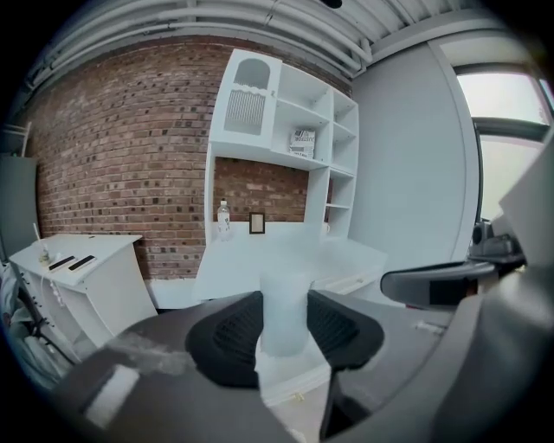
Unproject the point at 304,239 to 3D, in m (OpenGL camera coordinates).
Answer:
(0.173, -0.116, -0.865)

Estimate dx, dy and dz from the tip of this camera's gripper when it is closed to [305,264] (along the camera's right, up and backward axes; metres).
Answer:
(0.108, -0.125, -0.419)

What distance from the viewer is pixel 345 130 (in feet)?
2.469

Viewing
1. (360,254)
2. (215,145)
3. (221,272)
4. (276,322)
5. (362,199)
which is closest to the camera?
(276,322)

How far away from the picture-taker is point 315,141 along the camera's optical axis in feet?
2.748

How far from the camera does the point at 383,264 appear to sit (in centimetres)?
65.2

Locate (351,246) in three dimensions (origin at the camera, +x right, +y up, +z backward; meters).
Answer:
(0.486, -0.160, -0.792)

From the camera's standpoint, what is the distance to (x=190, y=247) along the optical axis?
824mm

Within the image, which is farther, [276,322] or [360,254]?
[360,254]

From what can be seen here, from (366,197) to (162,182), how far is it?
167.4cm

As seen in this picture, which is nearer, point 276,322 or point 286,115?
point 276,322

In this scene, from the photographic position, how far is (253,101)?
506 millimetres

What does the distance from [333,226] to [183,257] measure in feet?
4.013

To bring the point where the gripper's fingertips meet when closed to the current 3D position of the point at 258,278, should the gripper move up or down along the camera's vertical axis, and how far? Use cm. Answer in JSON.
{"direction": "down", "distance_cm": 13.3}

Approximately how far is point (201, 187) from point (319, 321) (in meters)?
0.938

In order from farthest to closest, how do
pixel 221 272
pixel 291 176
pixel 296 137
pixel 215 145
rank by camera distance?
pixel 291 176
pixel 296 137
pixel 215 145
pixel 221 272

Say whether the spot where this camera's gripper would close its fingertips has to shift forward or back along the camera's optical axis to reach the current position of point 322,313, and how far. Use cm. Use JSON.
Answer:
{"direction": "back", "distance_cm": 3.3}

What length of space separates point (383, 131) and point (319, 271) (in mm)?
1360

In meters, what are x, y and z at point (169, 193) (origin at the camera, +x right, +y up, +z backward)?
(-0.720, 0.190, -0.702)

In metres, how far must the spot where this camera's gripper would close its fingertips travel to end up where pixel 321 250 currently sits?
0.632

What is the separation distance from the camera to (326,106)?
0.704m

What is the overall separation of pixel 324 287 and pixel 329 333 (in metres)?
0.460

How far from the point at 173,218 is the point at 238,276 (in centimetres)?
70.0

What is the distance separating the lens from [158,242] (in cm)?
72.6

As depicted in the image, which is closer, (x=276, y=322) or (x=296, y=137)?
(x=276, y=322)

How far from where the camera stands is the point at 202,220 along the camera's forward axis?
2.708 feet

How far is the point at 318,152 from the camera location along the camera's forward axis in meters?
0.825
